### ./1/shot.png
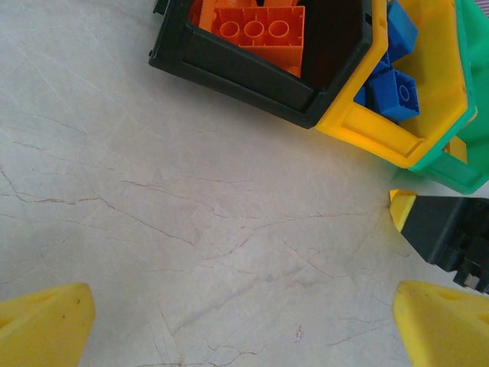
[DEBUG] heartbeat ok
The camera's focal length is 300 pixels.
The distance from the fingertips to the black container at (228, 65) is 134 millimeters.
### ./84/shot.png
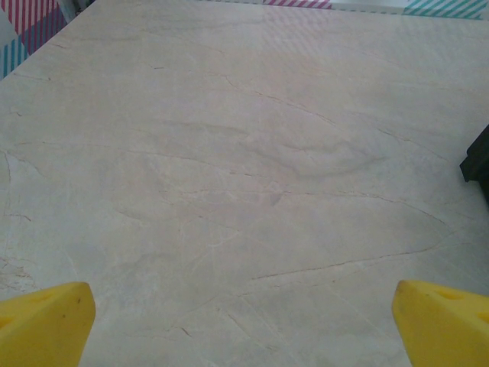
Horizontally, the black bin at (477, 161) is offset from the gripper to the right.
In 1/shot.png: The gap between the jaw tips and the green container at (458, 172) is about 313 millimeters.
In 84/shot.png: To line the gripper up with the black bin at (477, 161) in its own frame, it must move 5 millimeters up.
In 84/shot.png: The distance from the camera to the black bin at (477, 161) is 184 millimeters.
